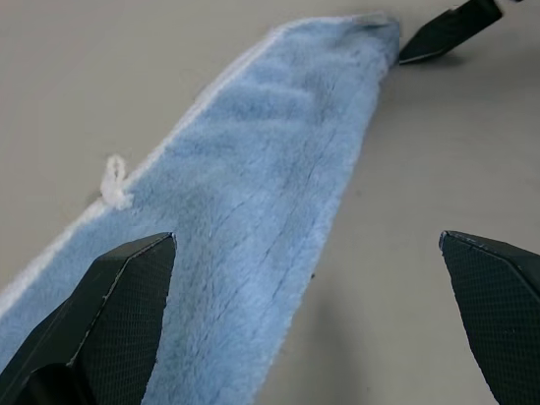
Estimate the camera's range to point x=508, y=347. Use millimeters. approximately 73 mm
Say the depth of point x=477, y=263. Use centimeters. approximately 8.5 cm
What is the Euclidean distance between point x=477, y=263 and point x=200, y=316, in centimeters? approximately 9.5 cm
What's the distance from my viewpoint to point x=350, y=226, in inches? approximately 6.8 in
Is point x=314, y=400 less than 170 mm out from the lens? yes
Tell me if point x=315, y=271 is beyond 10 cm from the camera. yes
